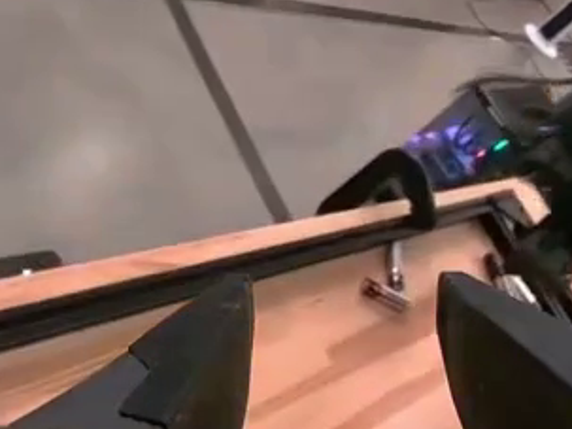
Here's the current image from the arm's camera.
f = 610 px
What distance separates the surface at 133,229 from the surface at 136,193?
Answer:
The distance is about 0.11 m.
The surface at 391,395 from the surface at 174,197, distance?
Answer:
It comes to 1.20 m.
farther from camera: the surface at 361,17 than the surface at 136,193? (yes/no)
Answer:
yes
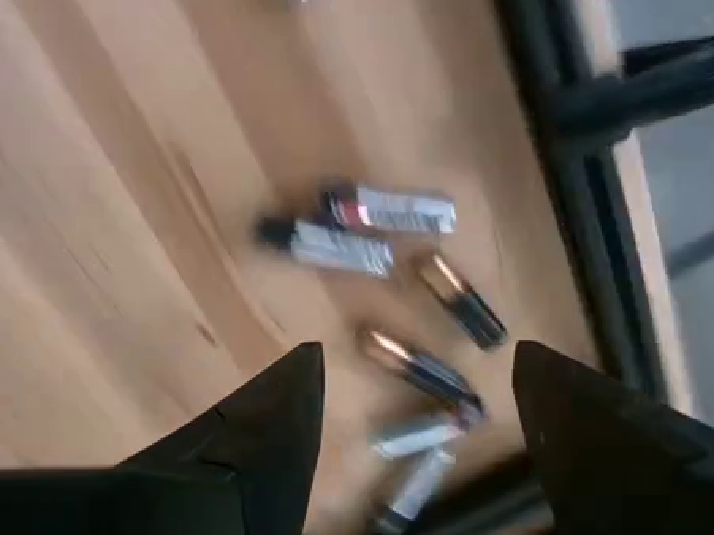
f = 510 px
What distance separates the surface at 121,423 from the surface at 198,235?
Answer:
The distance is about 0.08 m.
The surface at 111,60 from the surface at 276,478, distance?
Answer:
It comes to 0.15 m.
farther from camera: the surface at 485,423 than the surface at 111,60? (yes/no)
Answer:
yes
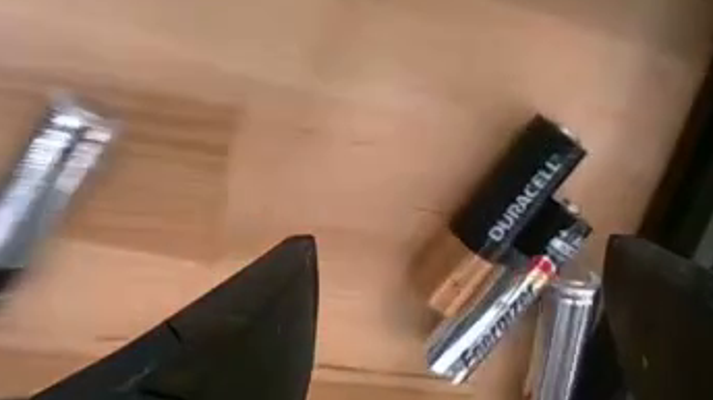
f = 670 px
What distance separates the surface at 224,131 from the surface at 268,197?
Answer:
The distance is about 0.02 m.
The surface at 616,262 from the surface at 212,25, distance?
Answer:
It comes to 0.09 m.
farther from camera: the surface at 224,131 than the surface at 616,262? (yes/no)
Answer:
yes
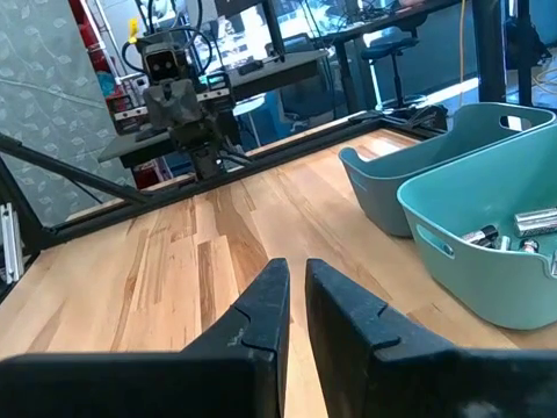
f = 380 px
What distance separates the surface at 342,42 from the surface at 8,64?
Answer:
The distance is about 1.97 m.
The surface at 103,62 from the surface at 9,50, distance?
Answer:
It comes to 0.47 m.
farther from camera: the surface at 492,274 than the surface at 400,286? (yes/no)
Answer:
no
